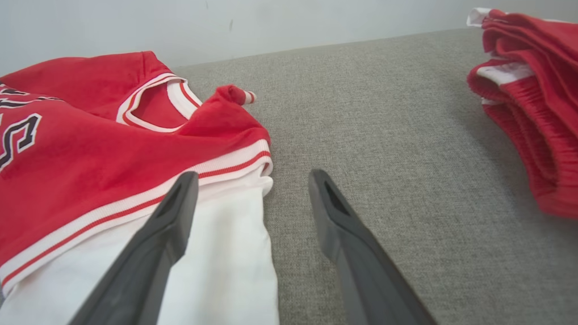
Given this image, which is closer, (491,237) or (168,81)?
(491,237)

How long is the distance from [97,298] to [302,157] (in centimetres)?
13.5

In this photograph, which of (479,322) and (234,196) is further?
(234,196)

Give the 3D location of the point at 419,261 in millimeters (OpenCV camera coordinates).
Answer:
(58, 44, 127)

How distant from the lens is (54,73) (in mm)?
234

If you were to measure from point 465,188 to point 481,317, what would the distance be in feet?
0.214

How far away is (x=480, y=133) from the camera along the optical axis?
0.596ft

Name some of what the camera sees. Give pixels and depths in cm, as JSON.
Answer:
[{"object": "sleeve", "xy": [235, 264], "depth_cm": 12.8}]

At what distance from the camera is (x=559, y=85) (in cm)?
12.8

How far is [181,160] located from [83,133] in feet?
0.214

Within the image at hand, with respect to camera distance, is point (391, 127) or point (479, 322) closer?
point (479, 322)

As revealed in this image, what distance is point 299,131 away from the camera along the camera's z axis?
19.9 cm

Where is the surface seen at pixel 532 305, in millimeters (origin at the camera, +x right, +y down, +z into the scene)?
(96, 56, 111)

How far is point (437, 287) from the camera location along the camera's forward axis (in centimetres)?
11.9

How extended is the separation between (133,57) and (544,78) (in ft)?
1.013

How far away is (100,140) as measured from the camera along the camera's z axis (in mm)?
165

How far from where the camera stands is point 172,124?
8.51 inches

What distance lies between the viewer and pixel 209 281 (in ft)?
0.402
